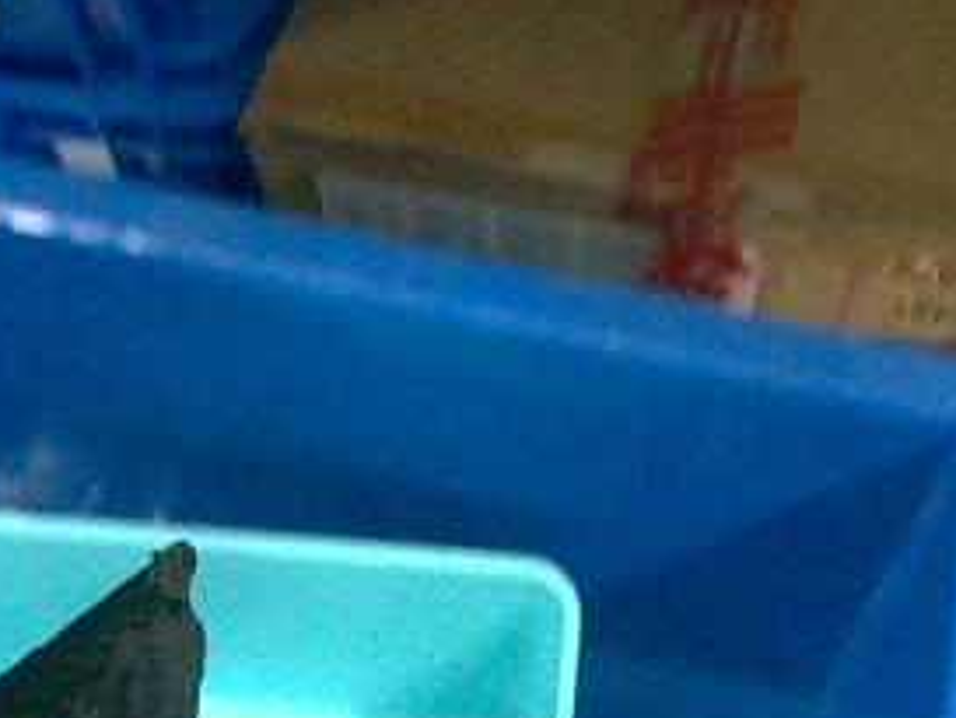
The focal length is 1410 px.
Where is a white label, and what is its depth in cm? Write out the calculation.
Location: (579, 246)
Opposite edges: (323, 201), (647, 258)
Apparent size = √((647 - 323)² + (258 - 201)²) = 329 px
True size ≈ 13.6 cm
Depth = focal length · true size / apparent size = 1410 · 13.6 / 329 = 58.3 cm
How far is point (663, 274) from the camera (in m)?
0.586
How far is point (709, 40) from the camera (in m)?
0.603
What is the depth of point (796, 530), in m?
0.349
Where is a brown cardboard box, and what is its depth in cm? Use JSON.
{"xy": [495, 40], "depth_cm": 59.1}
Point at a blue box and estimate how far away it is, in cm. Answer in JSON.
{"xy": [789, 520], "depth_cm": 34.6}
